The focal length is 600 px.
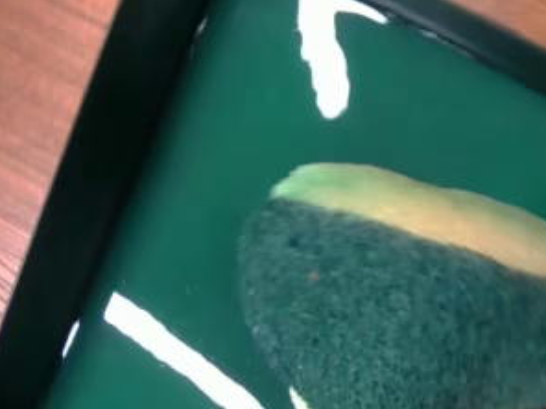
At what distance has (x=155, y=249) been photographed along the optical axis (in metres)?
0.27

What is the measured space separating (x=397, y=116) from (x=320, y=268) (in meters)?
0.15

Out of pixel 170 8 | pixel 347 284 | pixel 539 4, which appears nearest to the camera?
pixel 347 284

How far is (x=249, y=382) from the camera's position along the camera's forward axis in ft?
0.85

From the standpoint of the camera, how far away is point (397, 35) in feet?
0.72

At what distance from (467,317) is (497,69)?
0.15 m

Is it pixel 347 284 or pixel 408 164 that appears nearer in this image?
pixel 347 284

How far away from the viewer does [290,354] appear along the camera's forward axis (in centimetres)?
8.4

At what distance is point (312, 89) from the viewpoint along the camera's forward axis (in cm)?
23.5

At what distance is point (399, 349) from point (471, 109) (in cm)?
15.6

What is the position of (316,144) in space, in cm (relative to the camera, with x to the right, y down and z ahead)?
(1.8, -2.3, 23.7)

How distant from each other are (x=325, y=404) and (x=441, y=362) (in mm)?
17

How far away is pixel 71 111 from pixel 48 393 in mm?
129

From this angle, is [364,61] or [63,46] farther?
[63,46]

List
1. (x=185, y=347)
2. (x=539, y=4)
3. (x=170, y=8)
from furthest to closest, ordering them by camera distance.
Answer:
(x=185, y=347), (x=170, y=8), (x=539, y=4)

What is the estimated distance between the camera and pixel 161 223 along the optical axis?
265mm

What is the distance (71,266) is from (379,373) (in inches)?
8.23

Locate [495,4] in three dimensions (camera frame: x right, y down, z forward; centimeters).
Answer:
(8.0, -7.2, 21.0)

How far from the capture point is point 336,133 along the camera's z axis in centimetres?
23.3

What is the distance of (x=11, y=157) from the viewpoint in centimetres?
29.2

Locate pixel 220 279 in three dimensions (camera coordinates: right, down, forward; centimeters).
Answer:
(-2.1, 3.2, 25.8)

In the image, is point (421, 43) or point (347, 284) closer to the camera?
point (347, 284)

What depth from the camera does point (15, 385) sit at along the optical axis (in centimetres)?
27.2
